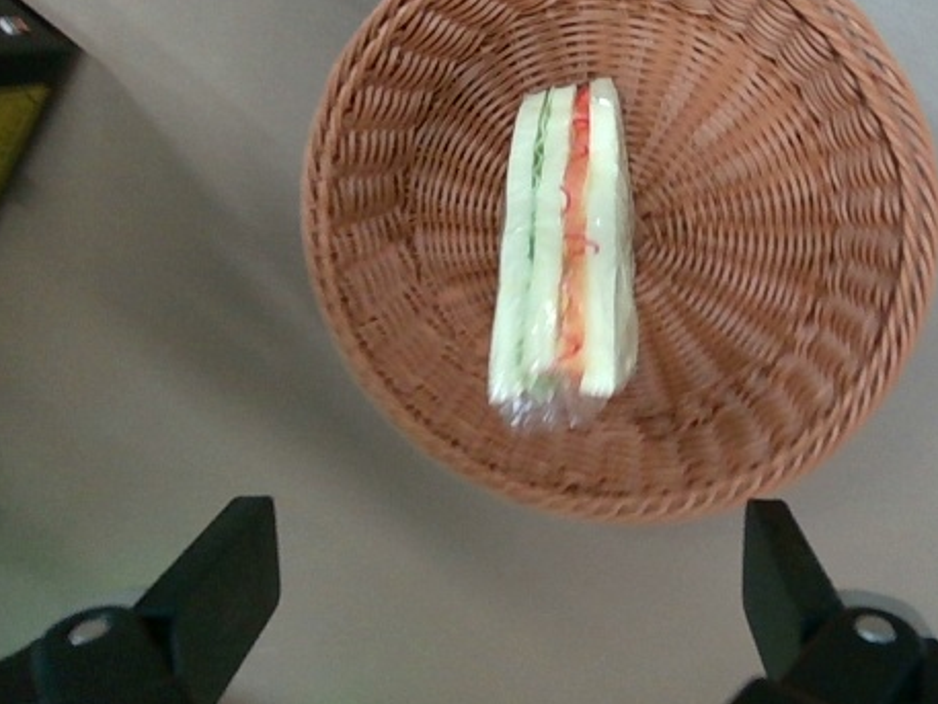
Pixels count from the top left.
Gripper needs to face the basket seen at 776,161. What's the shift across and up/down in cm? A rough figure will do. Answer in a sentence. -> For a straight-on approach to the basket seen at 776,161, shift the end effector 11cm to the right and 6cm up.
What forward distance along the gripper's pointing direction separates the fingertips from the sandwich seen at 567,257 in cm? A rough figure will do. Answer in a sentence. -> Along the tool axis, the sandwich seen at 567,257 sits beyond the tool tip by 17cm.
Relative to my fingertips, how far to the side is the sandwich seen at 567,257 in cm? A rough figure will do. Answer in a sentence. -> The TCP must translate sideways to align with the sandwich seen at 567,257, by 1cm to the right.
How far should the end effector advance along its axis to be level with the basket seen at 776,161 in cm? A rough figure will do. Answer in a sentence. -> Counting only the direction the gripper points, the basket seen at 776,161 is ahead of the jaw tips by 23cm.
